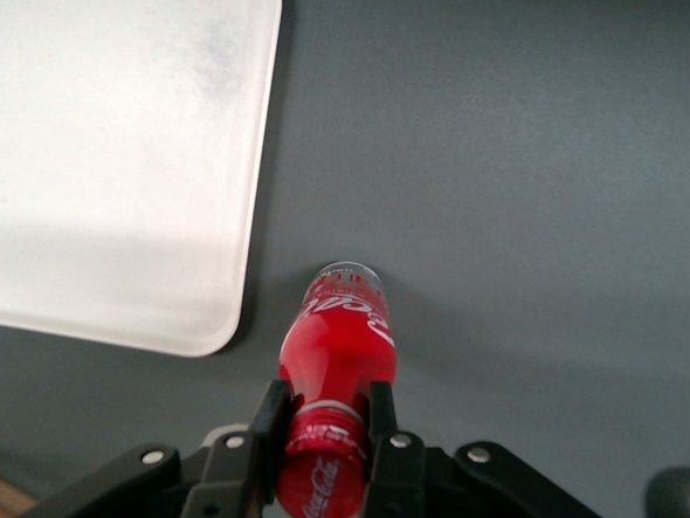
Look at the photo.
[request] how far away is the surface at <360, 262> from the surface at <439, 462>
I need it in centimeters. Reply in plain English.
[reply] The distance is about 21.2 centimeters.
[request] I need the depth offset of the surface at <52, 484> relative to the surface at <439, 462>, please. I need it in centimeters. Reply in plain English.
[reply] It's 24.2 centimeters deeper.
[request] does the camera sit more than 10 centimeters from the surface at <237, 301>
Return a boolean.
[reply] true
